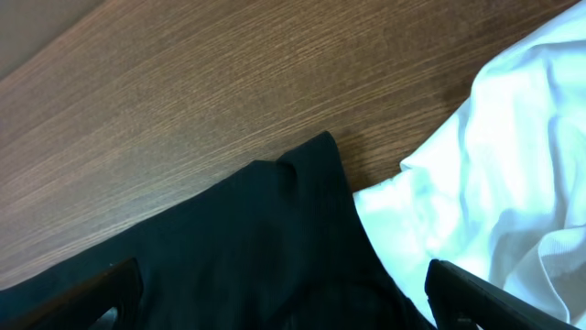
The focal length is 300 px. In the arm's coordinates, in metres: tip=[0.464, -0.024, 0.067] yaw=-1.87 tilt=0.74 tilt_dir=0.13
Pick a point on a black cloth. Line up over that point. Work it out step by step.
Black cloth: at (255, 256)
Spot straight below the gripper: (337, 257)
Gap right in the picture ≈ -0.052 m
Gap up in the picture ≈ -0.001 m
Picture right, in the arm's axes = (cos(yaw), sin(yaw)) = (cos(-1.87), sin(-1.87)) = (-0.295, -0.956)
Picture up, in the arm's axes = (-sin(yaw), cos(yaw)) = (0.956, -0.295)
Move = gap right · picture right + gap up · picture up = -0.052 · (-0.295, -0.956) + (-0.001) · (0.956, -0.295) = (0.014, 0.050) m
Goal = tip + move = (0.464, -0.024) + (0.014, 0.050) = (0.478, 0.026) m
Length of the move = √(0.014² + 0.050²) = 0.052 m
Lined up to begin with (within 0.02 m)? 0.052 ≥ 0.02, so no
